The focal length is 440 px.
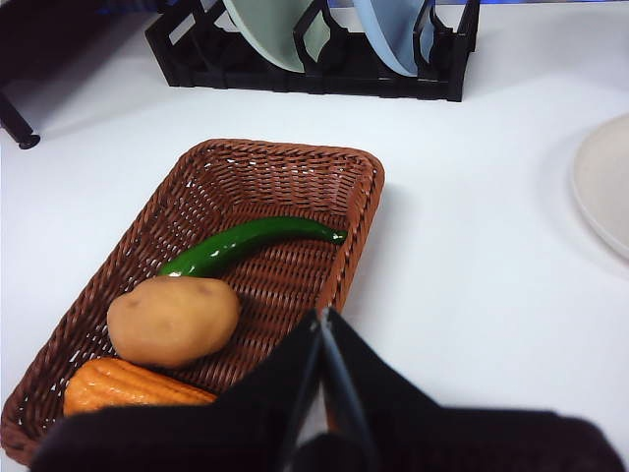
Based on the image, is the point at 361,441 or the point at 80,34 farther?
the point at 80,34

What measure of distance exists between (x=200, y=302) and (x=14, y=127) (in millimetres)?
468

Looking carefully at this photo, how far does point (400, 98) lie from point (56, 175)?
0.435m

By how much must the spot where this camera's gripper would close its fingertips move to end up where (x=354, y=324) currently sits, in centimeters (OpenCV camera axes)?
(2.6, 4.6, 22.2)

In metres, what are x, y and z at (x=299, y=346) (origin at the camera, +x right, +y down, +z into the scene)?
(-0.005, 0.026, 0.103)

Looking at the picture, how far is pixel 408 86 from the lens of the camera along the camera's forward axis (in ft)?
1.728

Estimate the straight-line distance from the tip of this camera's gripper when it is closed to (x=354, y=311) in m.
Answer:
0.234

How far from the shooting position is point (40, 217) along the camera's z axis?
0.504 m

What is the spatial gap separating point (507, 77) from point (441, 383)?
391 mm

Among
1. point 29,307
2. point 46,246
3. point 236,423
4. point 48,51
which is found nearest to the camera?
point 236,423

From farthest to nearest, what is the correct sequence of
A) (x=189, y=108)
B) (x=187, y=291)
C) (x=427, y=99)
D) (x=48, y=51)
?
(x=48, y=51), (x=189, y=108), (x=427, y=99), (x=187, y=291)

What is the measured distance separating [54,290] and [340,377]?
0.424m

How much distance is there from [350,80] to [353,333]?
19.20 inches

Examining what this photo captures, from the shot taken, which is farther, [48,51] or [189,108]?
[48,51]

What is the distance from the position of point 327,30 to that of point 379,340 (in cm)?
46.0

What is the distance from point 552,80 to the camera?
20.32 inches

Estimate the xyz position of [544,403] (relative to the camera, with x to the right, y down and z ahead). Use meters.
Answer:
(0.148, 0.112, 0.296)

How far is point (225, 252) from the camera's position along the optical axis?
36.9 cm

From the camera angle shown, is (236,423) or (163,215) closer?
(236,423)

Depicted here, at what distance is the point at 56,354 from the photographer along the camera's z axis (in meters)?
0.316

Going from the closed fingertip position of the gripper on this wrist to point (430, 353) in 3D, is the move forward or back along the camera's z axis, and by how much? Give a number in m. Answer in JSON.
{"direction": "forward", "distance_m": 0.197}

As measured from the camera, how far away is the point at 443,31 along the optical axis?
559 millimetres

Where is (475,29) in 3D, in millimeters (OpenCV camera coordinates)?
(191, -255, 555)

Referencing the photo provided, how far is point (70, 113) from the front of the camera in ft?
2.122

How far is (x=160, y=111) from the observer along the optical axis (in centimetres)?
61.1

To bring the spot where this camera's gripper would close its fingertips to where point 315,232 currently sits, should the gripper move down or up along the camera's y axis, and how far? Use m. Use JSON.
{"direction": "up", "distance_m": 0.028}

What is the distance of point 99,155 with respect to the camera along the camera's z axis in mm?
565
